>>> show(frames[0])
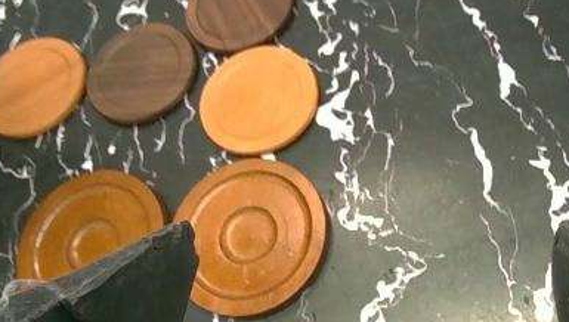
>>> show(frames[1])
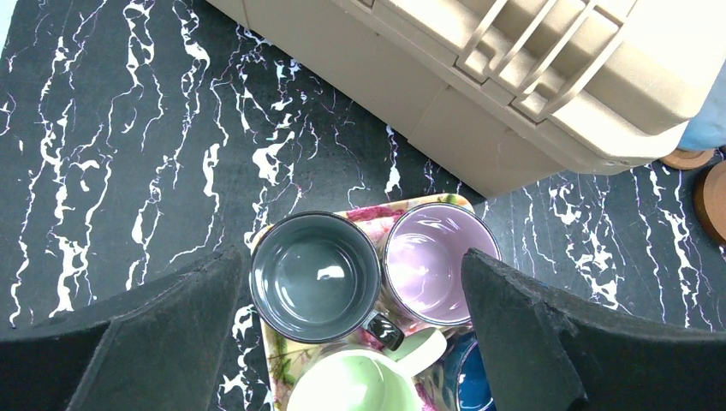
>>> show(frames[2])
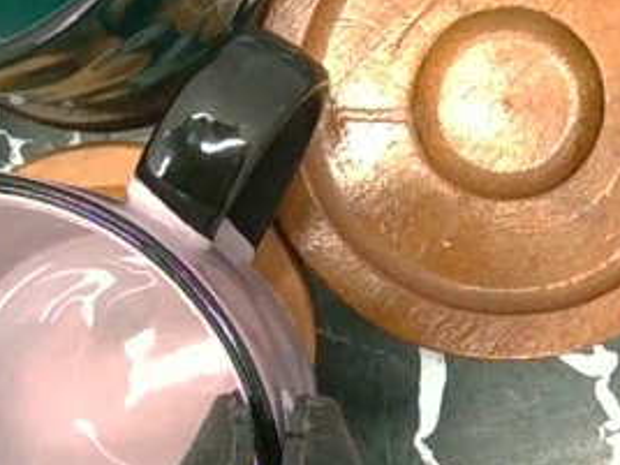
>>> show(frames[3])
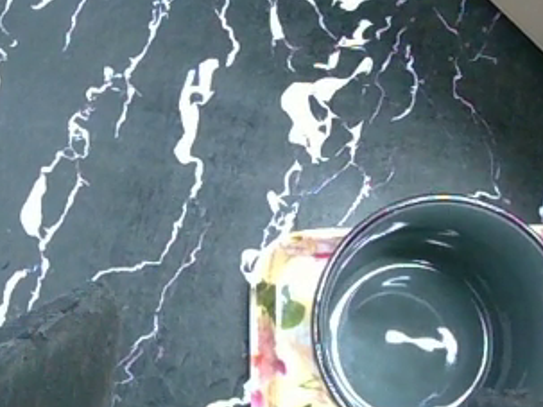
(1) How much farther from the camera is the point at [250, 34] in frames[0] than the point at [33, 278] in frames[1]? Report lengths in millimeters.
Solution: 203 mm
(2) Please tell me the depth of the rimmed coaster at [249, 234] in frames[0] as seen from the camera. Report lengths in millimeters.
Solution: Roughly 444 mm
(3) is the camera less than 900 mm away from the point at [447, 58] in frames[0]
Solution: Yes
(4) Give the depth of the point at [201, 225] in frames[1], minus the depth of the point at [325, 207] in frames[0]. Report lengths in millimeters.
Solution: -101 mm
